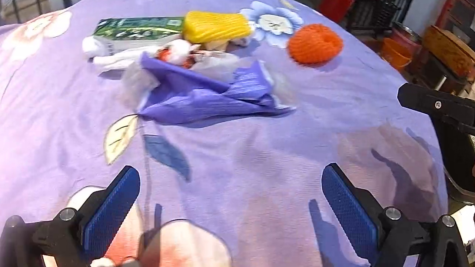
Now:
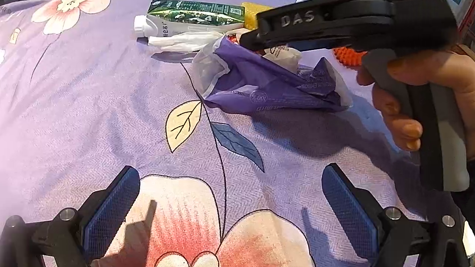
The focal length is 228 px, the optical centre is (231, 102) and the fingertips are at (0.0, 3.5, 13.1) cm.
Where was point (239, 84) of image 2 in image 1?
[168, 96]
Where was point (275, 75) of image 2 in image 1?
[201, 84]
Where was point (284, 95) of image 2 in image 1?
[210, 103]
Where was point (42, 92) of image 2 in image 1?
[8, 116]
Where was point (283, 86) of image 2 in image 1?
[210, 94]
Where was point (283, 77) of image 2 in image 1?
[209, 85]
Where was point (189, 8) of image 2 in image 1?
[129, 25]
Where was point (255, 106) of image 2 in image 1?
[185, 116]
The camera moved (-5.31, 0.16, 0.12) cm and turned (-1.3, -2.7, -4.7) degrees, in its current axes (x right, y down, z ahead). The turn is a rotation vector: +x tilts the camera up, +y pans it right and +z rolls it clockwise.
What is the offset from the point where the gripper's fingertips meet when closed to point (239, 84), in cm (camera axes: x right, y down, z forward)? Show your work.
Match in image 1: (168, 96)
Lens distortion: small
Without the rotation = (168, 96) rotated by (1.3, 2.7, 4.7) degrees = (180, 86)
Disparity in x = 180 − 239 = -59 px
Pixels from centre = 180 − 231 = -51 px
Depth = (focal length × move right − pixels from centre × move ahead) ÷ disparity = (228 × (-5.31) − (-51) × 0.12) ÷ (-59) = (-1210.68 − (-6.12)) ÷ (-59) = -1204.56 ÷ (-59) = 20.4 cm
Right of the camera = (x − centre x) × depth ÷ focal length = (239 − 231) × 20.4 ÷ 228 = 0.7 cm
Down from the camera = (y − centre y) × depth ÷ focal length = (84 − 102) × 20.4 ÷ 228 = -1.6 cm
From the fingertips = (right, down, depth) − fingertips = (0.7, -1.6, 20.4) − (0.0, 3.5, 13.1) = (0.7, -5.1, 7.3) cm
If I closed now, would that point be between the fingertips? no
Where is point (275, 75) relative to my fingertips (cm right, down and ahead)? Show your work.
Match in image 1: (201, 84)
Lens distortion: small
Without the rotation = (201, 84) rotated by (1.3, 2.7, 4.7) degrees = (214, 77)
Disparity in x = 214 − 275 = -61 px
Pixels from centre = 214 − 231 = -17 px
Depth = (focal length × move right − pixels from centre × move ahead) ÷ disparity = (228 × (-5.31) − (-17) × 0.12) ÷ (-61) = (-1210.68 − (-2.04)) ÷ (-61) = -1208.64 ÷ (-61) = 19.8 cm
Right of the camera = (x − centre x) × depth ÷ focal length = (275 − 231) × 19.8 ÷ 228 = 3.8 cm
Down from the camera = (y − centre y) × depth ÷ focal length = (75 − 102) × 19.8 ÷ 228 = -2.3 cm
From the fingertips = (right, down, depth) − fingertips = (3.8, -2.3, 19.8) − (0.0, 3.5, 13.1) = (3.8, -5.8, 6.7) cm
If I closed now, would that point be between the fingertips? no
